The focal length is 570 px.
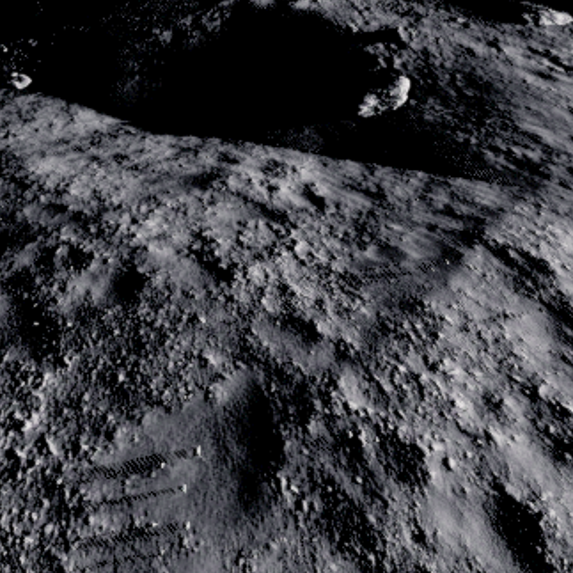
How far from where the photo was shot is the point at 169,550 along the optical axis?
404 cm

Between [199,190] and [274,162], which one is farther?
[274,162]

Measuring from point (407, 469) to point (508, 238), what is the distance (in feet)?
15.1

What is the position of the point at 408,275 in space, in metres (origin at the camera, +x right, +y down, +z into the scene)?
(1.42, -0.18, 7.28)

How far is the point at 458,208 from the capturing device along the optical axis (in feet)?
30.5

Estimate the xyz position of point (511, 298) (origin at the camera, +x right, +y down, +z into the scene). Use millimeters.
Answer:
(2505, 74, 7142)

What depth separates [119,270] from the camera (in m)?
6.51

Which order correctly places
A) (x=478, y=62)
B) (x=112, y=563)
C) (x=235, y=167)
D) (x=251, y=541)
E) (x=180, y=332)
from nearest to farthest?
(x=112, y=563)
(x=251, y=541)
(x=180, y=332)
(x=235, y=167)
(x=478, y=62)

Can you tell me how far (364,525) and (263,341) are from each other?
1909 millimetres

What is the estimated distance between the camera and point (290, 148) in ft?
40.5

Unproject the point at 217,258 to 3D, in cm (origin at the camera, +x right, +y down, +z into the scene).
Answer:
(-88, -38, 701)

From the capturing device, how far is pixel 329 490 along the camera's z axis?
4.61 m

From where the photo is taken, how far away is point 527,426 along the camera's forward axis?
216 inches

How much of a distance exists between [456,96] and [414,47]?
13.9 feet

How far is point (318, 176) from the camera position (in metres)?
10.6

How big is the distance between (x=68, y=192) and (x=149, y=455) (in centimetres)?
522

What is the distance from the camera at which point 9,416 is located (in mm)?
4682

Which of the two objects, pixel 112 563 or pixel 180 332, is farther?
pixel 180 332

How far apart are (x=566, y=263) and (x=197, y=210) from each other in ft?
16.2

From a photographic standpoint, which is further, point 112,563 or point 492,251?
point 492,251

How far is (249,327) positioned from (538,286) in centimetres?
372

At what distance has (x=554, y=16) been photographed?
22212 mm

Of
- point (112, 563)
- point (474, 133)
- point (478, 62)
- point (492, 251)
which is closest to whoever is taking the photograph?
point (112, 563)
